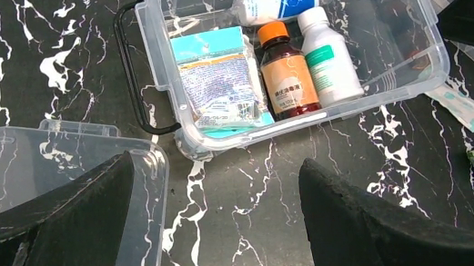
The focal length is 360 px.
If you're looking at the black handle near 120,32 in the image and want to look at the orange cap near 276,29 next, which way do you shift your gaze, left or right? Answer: right
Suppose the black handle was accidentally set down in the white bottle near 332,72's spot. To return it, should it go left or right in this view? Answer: left
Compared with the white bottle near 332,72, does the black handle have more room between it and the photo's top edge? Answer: no
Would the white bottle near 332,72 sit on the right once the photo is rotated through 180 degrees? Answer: no
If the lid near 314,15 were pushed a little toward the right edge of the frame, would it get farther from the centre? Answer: yes
